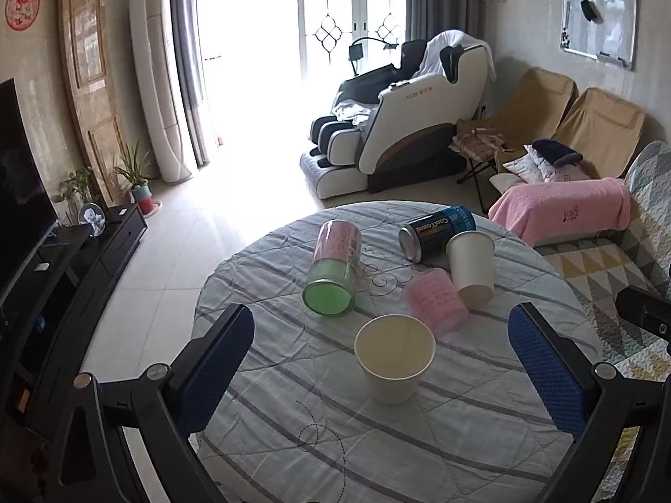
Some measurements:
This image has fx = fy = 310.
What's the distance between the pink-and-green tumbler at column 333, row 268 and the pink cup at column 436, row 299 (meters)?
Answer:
0.127
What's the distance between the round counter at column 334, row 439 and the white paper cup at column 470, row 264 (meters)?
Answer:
0.265
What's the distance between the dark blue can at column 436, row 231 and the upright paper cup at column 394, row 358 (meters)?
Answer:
0.218
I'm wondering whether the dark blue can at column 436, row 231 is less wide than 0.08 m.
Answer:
yes
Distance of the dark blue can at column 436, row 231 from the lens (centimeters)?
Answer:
44.2
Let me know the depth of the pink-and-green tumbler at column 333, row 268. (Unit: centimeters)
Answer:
36.9
